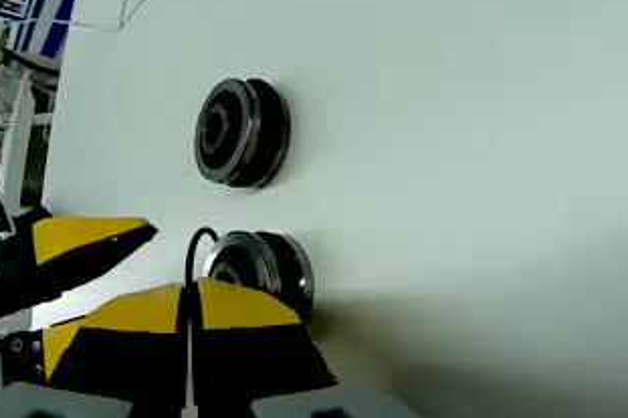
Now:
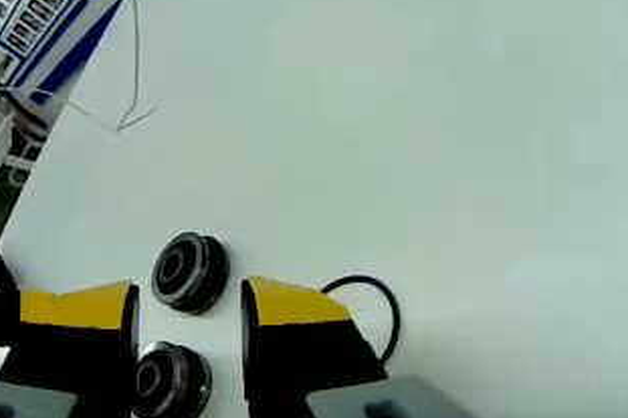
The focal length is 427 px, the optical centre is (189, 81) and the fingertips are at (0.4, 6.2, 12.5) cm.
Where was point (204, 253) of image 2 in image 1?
[251, 98]
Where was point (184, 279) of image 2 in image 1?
[235, 141]
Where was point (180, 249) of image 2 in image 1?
[220, 104]
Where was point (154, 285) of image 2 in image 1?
[200, 163]
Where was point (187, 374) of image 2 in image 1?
[276, 267]
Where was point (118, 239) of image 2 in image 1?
[152, 134]
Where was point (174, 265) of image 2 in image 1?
[217, 127]
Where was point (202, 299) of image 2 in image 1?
[265, 162]
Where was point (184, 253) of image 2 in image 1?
[226, 108]
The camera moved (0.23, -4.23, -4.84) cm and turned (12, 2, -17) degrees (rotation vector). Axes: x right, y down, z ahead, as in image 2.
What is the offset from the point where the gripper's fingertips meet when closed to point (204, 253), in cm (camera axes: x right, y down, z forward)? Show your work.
In image 1: (251, 98)
Lens distortion: too large to triangulate
Depth ≈ 19.8 cm
Right of the camera ≈ 0.7 cm
Down from the camera ≈ 8.4 cm
From the fingertips = (right, down, depth) - fingertips = (0.7, 8.4, 19.8) - (0.4, 6.2, 12.5) = (0.3, 2.2, 7.3) cm
Would closing now pinch that exact spot? no
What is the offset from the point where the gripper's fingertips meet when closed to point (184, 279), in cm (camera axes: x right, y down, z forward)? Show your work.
In image 1: (235, 141)
Lens distortion: too large to triangulate
Depth ≈ 19.4 cm
Right of the camera ≈ -0.3 cm
Down from the camera ≈ 9.7 cm
From the fingertips = (right, down, depth) - fingertips = (-0.3, 9.7, 19.4) - (0.4, 6.2, 12.5) = (-0.7, 3.5, 6.9) cm
Would closing now pinch that exact spot? no
